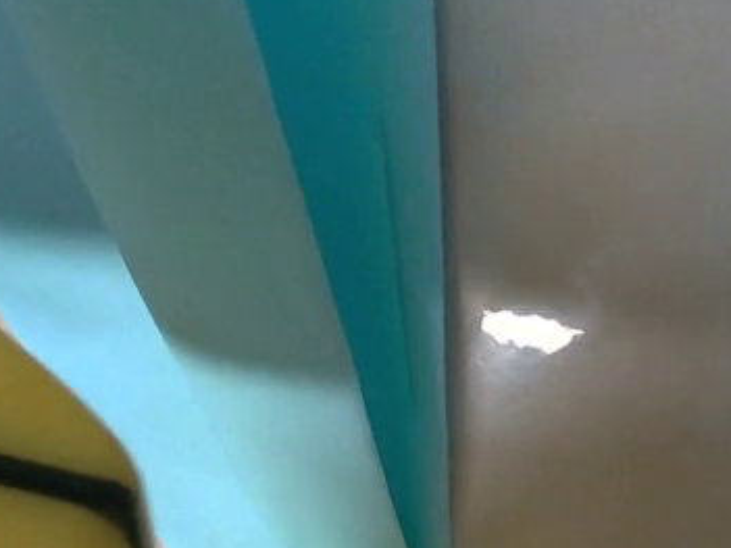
**Question:** I need to know which of the spot at pixel (11, 215) and the turquoise paper at (309, 167) is farther from the camera.
**Answer:** spot at pixel (11, 215)

**Question:** Please tell me the depth of the spot at pixel (198, 159) as seen from the camera. Report lengths in centimetres. Leave out the unit.
**Answer:** 7.9

**Question:** Of the spot at pixel (30, 296) and the spot at pixel (311, 324), is the latter farther from the camera? True or false?
**Answer:** False

**Question:** How far back from the lens is the spot at pixel (261, 303), in centimetres? Leave out the unit.
**Answer:** 8.0

**Question:** In the actual world, the turquoise paper at (309, 167) is how far from the spot at pixel (11, 215), in centimetres? Leave out the unit.
**Answer:** 5.1

**Question:** Please verify whether the lens is less than 10 cm from the spot at pixel (161, 130). True or false?
**Answer:** True

**Question:** How far is the spot at pixel (161, 130) from the spot at pixel (30, 296), in centimetres? Leave out the unit.
**Answer:** 4.0

**Question:** How far off is the spot at pixel (94, 259) from whoever took this picture, in centimetres? Leave out the unit.
**Answer:** 9.6

